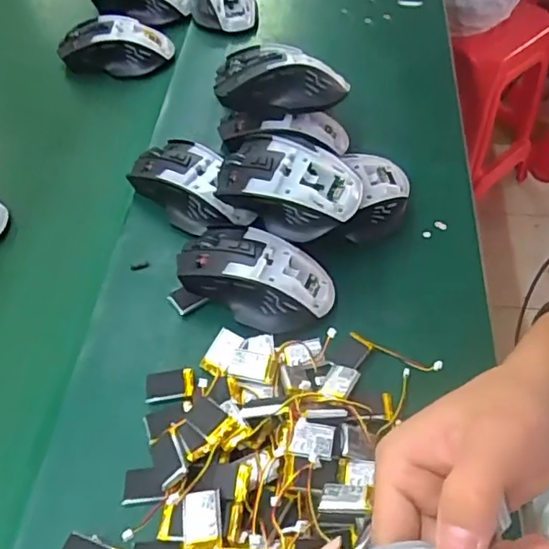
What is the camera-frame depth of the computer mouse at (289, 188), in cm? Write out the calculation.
Edge pixels: (228, 155), (351, 218)
Actual size parallel to the image plane ≈ 10.3 cm
Size in pixels = sqrt((351 - 228)^2 + (218 - 155)^2) = 138 px
Focal length ≈ 560 px
Distance = focal length * actual size / size in pixels = 560 * 10.3 / 138 = 41.8 cm
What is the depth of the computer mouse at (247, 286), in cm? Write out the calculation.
Edge pixels: (193, 239), (323, 317)
Actual size parallel to the image plane ≈ 11.1 cm
Size in pixels = sqrt((323 - 193)^2 + (317 - 239)^2) = 152 px
Distance = focal length * actual size / size in pixels = 560 * 11.1 / 152 = 40.9 cm
